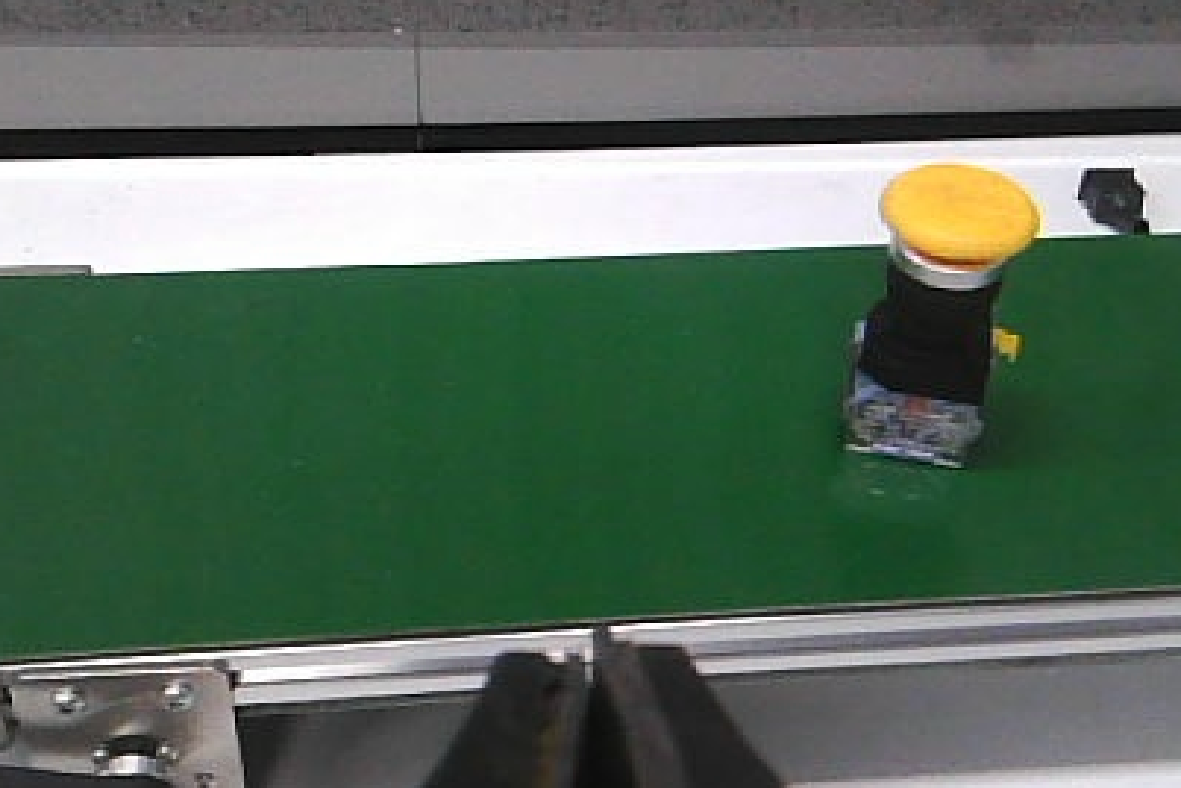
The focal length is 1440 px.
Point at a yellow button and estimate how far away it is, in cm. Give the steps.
Position in the image: (962, 213)
Edge pixels: (881, 204), (1039, 224)
Size in the image = √((1039 - 881)² + (224 - 204)²) = 159 px
Physical size ≈ 3.9 cm
Depth = focal length · physical size / size in the image = 1440 · 3.9 / 159 = 35.3 cm
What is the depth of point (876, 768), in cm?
40.1
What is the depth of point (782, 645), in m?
0.354
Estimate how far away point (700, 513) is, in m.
0.374
